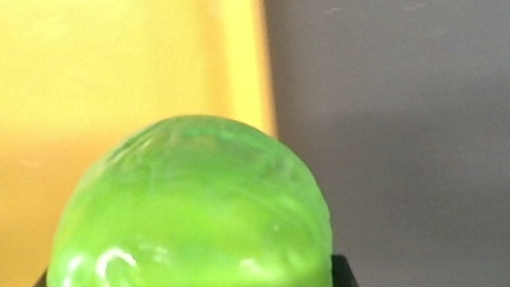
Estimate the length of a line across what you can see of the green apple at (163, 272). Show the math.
Physical size ≈ 6.5 cm
Edges: (48, 272), (331, 272)
Size in the image = 331 − 48 = 283 px
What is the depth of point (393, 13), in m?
0.283
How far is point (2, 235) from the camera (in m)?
0.313
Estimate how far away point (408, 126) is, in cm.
29.3
